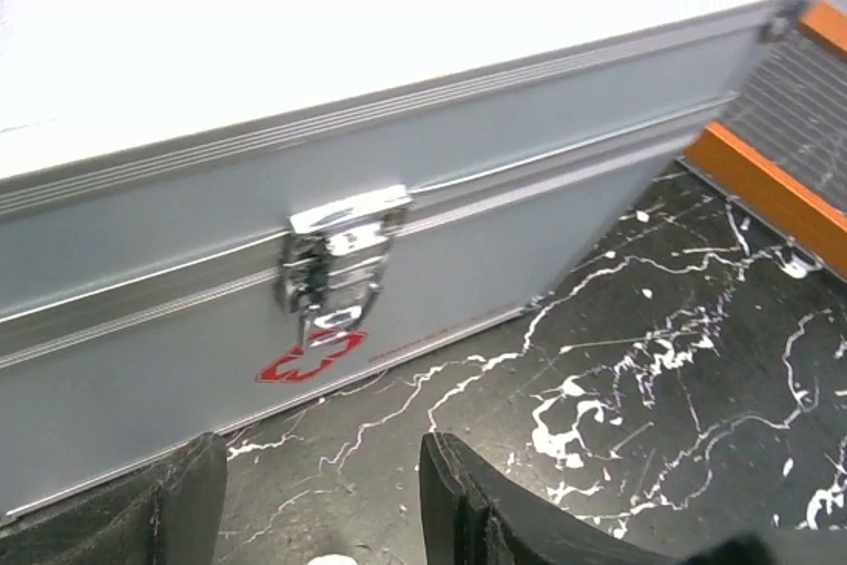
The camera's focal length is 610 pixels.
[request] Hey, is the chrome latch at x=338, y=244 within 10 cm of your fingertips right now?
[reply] Yes.
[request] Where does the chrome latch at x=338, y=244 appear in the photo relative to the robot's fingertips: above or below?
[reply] Above.
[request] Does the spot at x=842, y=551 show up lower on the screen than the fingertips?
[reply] Yes.
